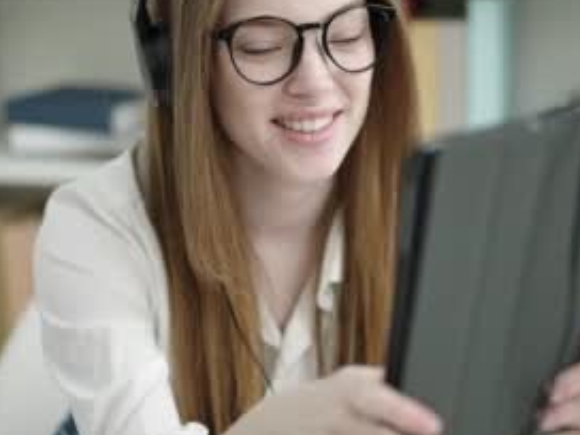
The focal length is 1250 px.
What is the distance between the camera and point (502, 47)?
195 centimetres

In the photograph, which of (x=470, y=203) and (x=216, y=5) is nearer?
(x=470, y=203)

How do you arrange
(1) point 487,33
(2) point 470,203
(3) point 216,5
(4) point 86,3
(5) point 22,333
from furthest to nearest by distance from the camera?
(4) point 86,3
(1) point 487,33
(5) point 22,333
(3) point 216,5
(2) point 470,203

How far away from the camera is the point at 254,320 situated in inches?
44.6

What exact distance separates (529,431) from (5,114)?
1676 mm

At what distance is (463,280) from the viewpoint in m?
0.67

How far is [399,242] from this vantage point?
2.13 ft

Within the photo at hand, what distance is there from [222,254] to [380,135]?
0.19 meters

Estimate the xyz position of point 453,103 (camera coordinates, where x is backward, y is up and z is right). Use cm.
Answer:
(-192, 18, 25)

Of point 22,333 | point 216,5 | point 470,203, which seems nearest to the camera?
point 470,203

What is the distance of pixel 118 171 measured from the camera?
118cm

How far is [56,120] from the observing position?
214 cm

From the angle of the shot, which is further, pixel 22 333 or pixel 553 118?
pixel 22 333

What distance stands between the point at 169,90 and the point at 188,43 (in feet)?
0.23

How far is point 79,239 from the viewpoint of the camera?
1.09 m

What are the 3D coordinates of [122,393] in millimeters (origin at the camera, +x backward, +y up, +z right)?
(-964, -134, -127)

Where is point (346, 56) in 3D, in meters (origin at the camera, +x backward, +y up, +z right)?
(-1.05, 0.14, 0.05)

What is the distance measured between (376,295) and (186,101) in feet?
0.89

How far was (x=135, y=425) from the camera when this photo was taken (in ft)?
3.06

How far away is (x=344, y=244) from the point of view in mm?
1187

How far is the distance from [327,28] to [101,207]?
0.87 feet

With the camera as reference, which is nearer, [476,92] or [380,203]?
[380,203]

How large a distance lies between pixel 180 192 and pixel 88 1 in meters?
1.29
